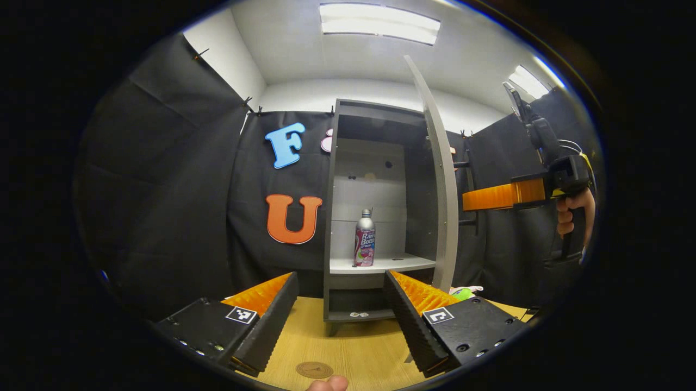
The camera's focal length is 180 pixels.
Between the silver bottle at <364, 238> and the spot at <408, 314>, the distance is 42 centimeters.
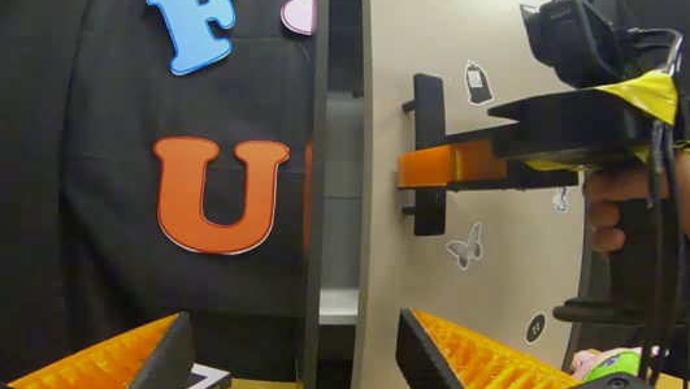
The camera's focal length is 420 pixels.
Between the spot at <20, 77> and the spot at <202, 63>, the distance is 45 centimeters.
